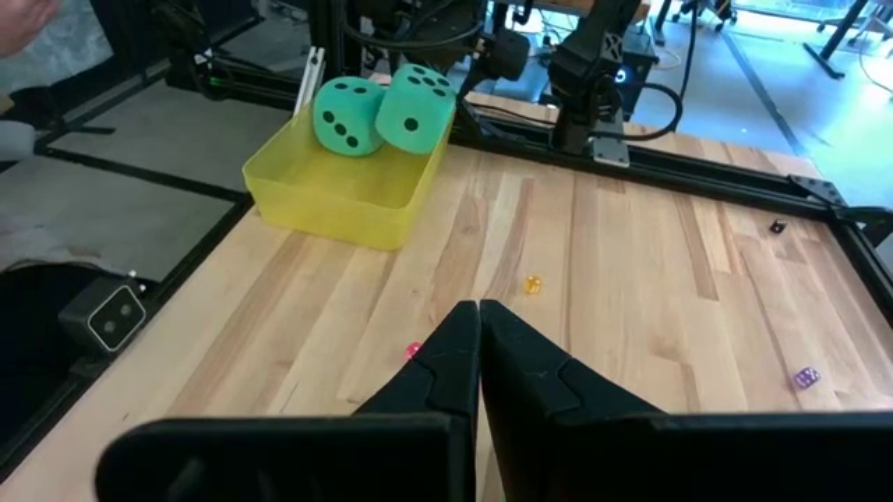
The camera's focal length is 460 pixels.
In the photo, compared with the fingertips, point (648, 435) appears lower.
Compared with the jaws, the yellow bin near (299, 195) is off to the left.
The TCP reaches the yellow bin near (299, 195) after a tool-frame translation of 16.2 cm left, 5.8 cm down and 36.6 cm forward.
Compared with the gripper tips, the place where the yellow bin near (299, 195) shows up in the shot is higher.
